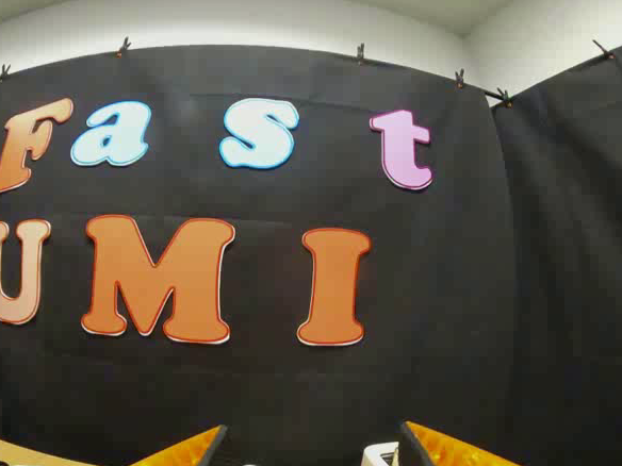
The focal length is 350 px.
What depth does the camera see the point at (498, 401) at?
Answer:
Roughly 31.5 in.
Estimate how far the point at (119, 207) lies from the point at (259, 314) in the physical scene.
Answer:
Roughly 18.1 in.
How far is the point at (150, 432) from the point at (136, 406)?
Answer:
Roughly 3.3 in.
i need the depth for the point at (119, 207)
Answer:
Roughly 29.9 in.
